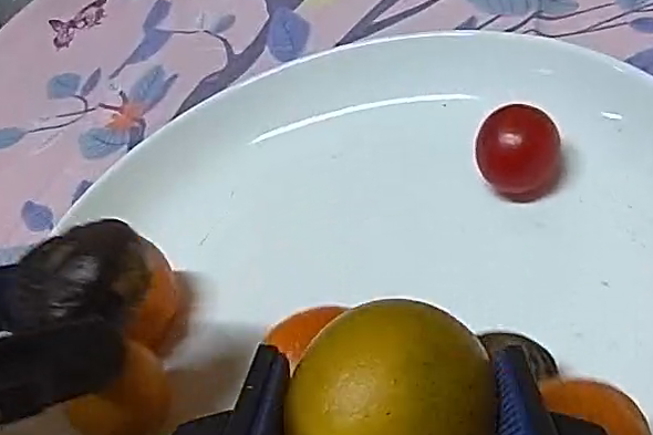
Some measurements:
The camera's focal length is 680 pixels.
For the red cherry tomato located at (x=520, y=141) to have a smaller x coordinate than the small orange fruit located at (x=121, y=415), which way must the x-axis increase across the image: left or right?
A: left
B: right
A

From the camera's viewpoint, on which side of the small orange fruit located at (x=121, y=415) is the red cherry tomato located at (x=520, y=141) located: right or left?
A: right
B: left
A

